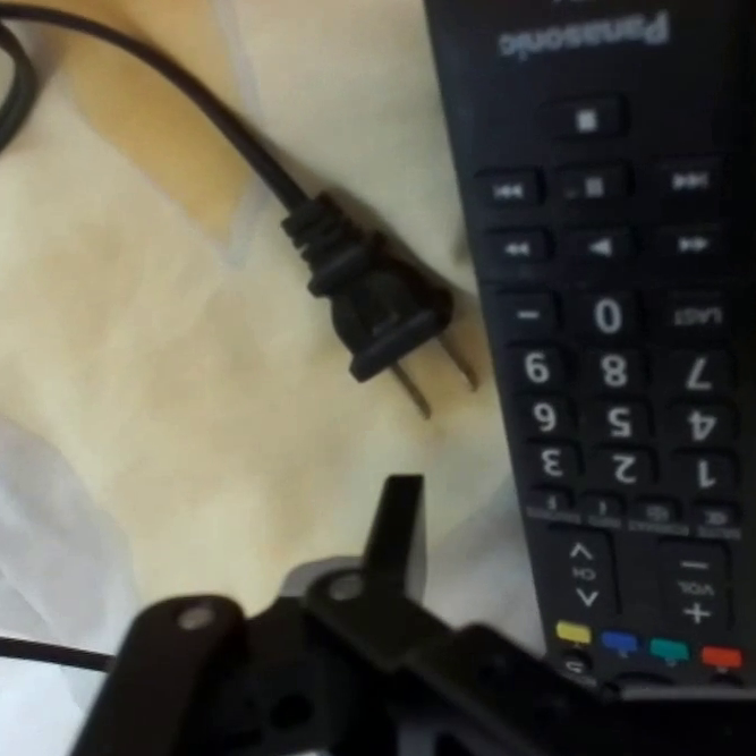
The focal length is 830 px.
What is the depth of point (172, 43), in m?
0.154
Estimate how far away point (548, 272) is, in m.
0.141
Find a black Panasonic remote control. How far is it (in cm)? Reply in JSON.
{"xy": [601, 88], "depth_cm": 12.3}
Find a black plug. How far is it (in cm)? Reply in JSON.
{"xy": [390, 302], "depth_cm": 16.6}
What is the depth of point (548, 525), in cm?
17.2
